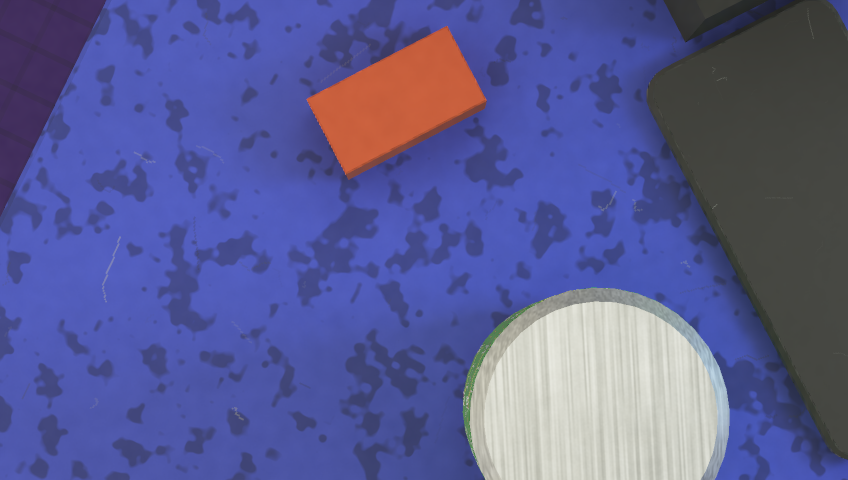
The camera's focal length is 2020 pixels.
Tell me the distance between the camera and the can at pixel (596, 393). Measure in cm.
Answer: Roughly 56.9 cm.
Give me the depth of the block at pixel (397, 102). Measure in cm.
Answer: The block at pixel (397, 102) sits about 66.1 cm away.
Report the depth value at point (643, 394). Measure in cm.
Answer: Around 56.9 cm.
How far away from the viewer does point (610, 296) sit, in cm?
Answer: Around 57.2 cm.
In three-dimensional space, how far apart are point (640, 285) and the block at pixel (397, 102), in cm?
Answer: It comes to 10.4 cm.
